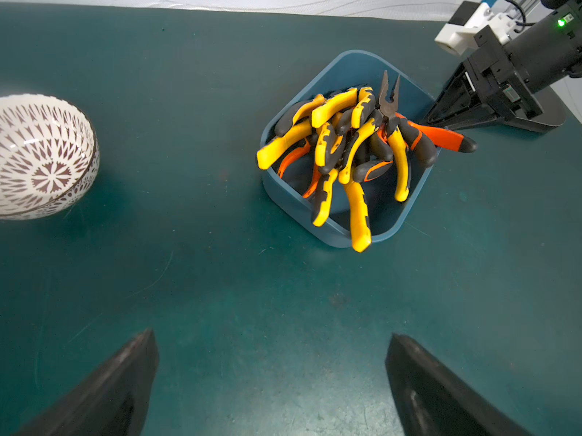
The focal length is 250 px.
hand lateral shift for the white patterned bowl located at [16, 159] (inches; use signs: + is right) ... -10
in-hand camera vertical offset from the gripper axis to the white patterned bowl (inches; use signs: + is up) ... 1
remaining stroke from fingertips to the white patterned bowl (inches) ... 7
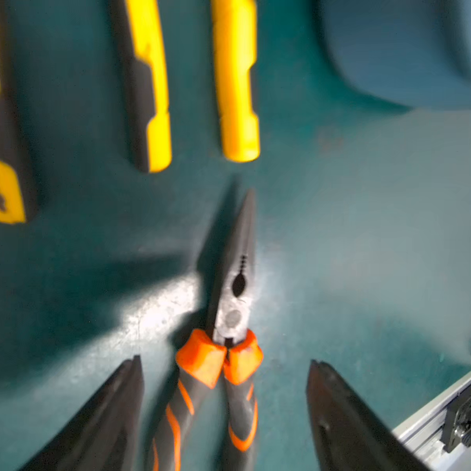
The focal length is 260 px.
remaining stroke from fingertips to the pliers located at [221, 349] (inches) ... 1
